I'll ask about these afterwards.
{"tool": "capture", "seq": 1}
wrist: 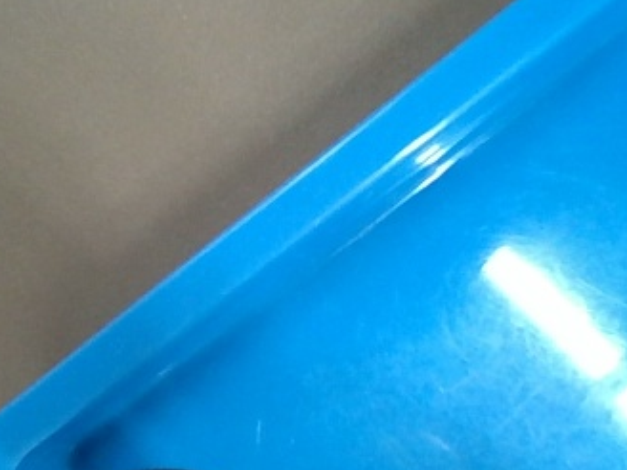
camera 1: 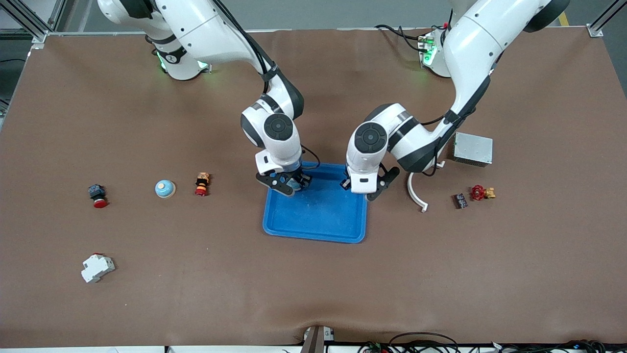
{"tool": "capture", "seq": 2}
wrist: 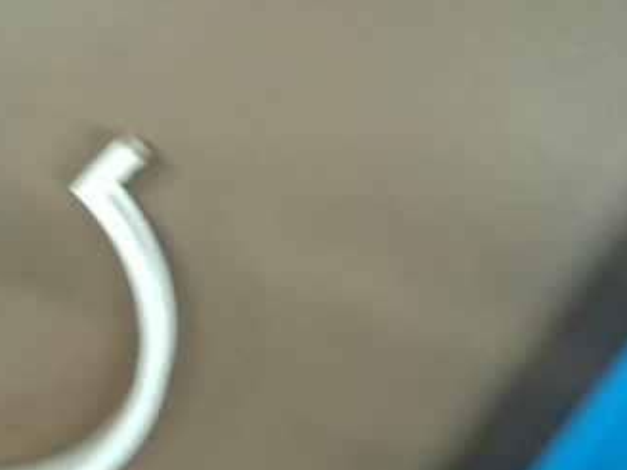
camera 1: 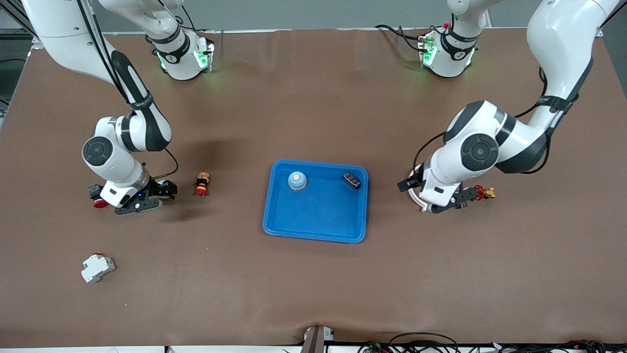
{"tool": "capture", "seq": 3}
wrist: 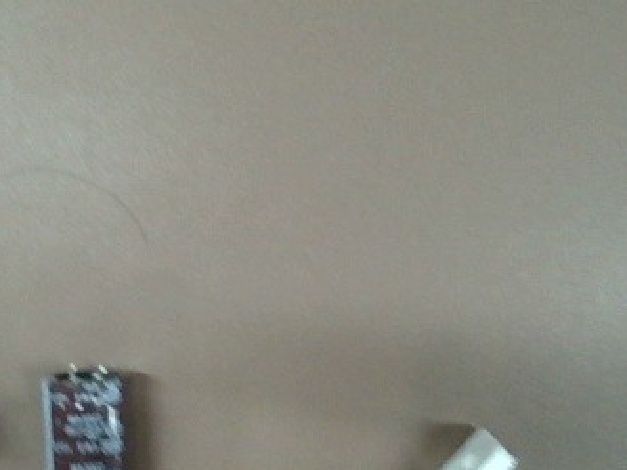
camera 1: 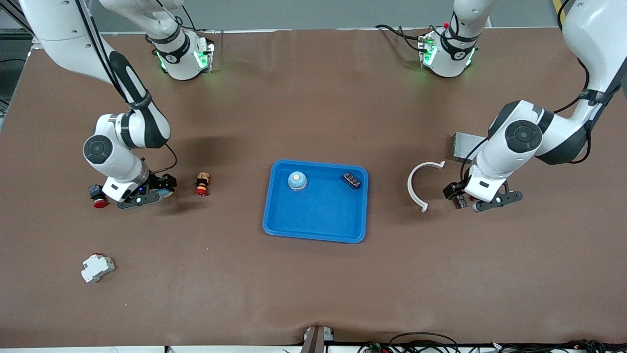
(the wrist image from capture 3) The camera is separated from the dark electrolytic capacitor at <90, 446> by 0.224 m.
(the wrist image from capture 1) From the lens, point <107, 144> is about 0.210 m away.
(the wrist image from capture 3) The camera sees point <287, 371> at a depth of 0.257 m.
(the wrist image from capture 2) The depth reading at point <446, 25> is 0.280 m.
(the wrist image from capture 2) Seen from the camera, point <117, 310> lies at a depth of 0.294 m.
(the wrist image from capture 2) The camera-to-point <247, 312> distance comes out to 0.298 m.
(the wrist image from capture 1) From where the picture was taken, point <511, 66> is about 0.182 m away.
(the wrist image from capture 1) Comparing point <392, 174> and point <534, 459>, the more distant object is point <534, 459>.
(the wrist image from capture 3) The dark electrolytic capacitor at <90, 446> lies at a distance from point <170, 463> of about 0.038 m.
